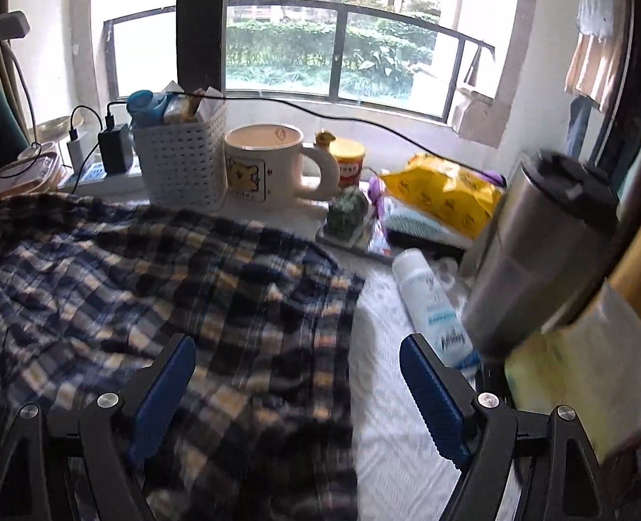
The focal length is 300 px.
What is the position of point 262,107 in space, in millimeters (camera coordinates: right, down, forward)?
(-335, -929, 1641)

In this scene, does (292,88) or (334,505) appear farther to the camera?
(292,88)

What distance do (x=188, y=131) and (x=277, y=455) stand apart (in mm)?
296

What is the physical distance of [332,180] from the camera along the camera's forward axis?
0.336 meters

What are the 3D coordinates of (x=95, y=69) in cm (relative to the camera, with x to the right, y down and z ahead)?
(-141.1, -123.5, 123.5)

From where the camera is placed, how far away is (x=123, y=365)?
0.556 ft

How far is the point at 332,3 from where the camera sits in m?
1.252

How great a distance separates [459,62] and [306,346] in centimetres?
204.6

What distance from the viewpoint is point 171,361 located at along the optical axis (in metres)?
0.086

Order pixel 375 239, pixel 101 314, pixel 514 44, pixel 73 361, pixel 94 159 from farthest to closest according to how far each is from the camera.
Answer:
pixel 514 44 → pixel 94 159 → pixel 375 239 → pixel 101 314 → pixel 73 361

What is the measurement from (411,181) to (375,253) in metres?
0.093

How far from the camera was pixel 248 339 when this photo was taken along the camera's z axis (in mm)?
208

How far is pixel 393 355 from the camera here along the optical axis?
8.87 inches

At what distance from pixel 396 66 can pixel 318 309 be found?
73.44 inches

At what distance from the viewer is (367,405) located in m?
0.194

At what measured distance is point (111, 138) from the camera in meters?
0.317

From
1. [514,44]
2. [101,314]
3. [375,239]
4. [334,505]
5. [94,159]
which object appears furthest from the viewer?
[514,44]

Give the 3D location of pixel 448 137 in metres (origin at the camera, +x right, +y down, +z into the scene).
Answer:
(0.835, -0.779, 1.706)

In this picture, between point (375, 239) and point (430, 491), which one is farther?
point (375, 239)

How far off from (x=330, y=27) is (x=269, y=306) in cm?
178.5

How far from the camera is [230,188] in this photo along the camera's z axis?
0.349m

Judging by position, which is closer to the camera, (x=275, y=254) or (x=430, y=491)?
(x=430, y=491)

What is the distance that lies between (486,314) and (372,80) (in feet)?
5.984
